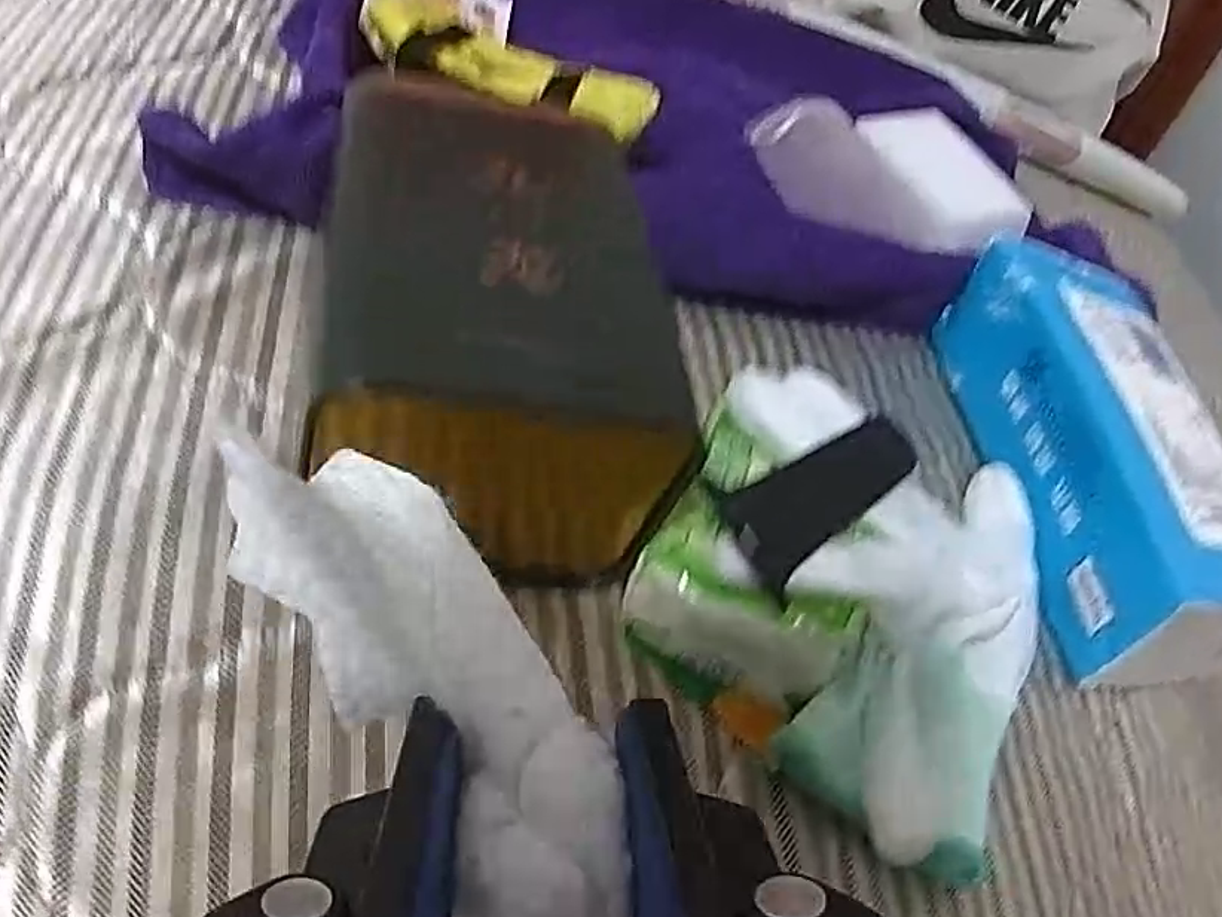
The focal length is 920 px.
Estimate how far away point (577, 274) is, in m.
0.194
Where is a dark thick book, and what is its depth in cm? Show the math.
Position in the image: (498, 309)
Opposite edges: (316, 317), (680, 346)
Span in the image = sqrt((680 - 316)^2 + (346 - 317)^2) = 365 px
Actual span ≈ 7.5 cm
Distance = focal length * actual span / span in the image = 920 * 7.5 / 365 = 18.9 cm
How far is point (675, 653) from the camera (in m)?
0.213
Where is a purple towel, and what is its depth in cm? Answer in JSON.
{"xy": [700, 159], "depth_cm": 35.9}
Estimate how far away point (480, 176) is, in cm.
20.7
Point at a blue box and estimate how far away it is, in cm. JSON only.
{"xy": [1102, 442], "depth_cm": 24.6}
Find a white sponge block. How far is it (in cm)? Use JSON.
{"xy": [937, 176], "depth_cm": 35.4}
